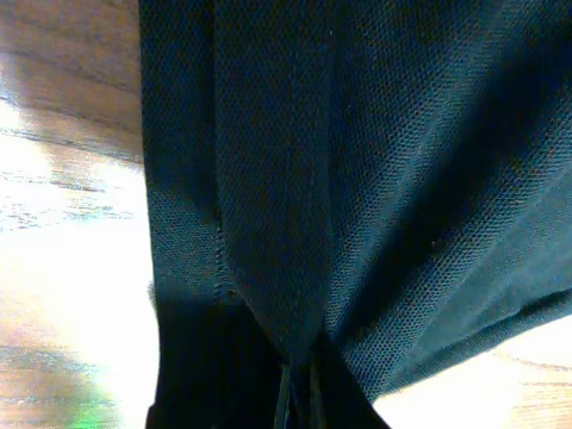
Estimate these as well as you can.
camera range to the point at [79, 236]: 4in
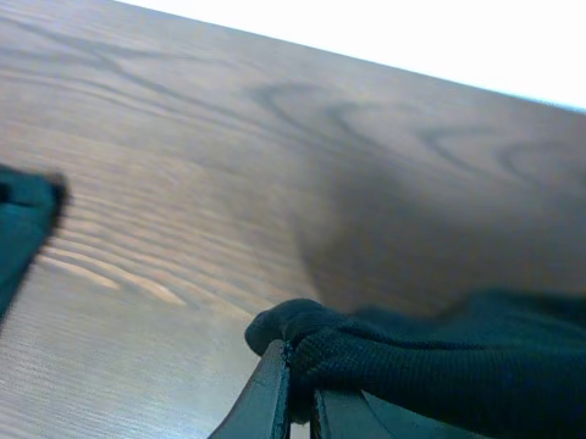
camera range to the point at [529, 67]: 18in
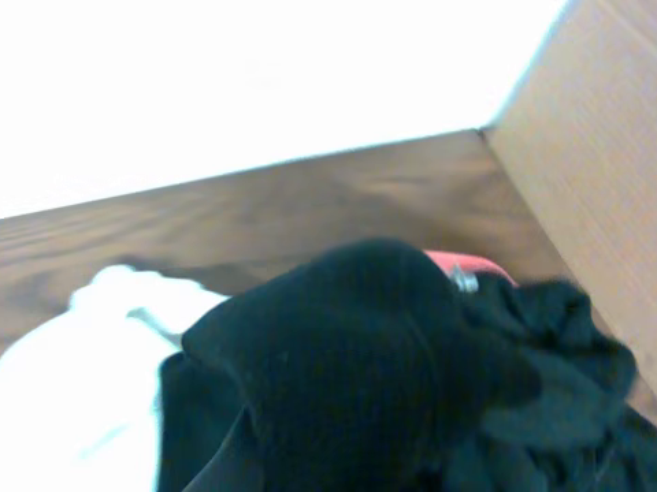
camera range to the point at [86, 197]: 15in
